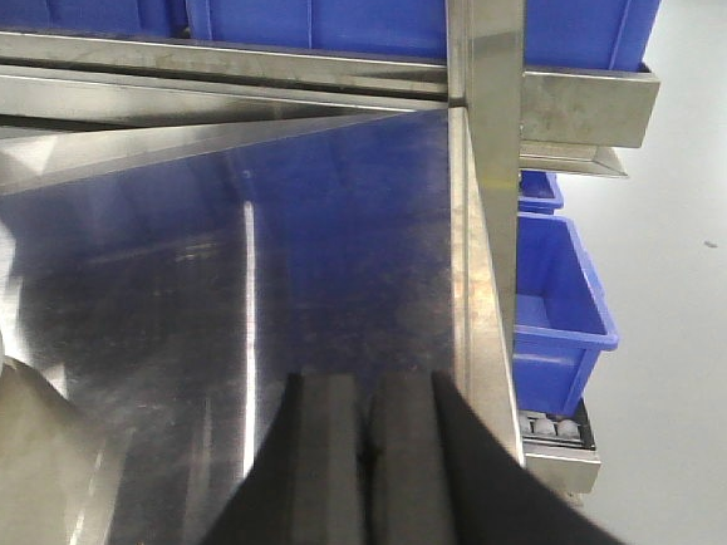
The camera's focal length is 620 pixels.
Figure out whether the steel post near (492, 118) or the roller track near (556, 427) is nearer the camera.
the steel post
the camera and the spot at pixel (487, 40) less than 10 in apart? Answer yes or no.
no
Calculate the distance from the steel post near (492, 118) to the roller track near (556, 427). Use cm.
about 66.3 cm
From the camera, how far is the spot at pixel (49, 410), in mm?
about 270 mm
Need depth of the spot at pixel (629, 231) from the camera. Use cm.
about 184.6 cm
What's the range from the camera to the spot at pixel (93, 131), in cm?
about 61.8 cm
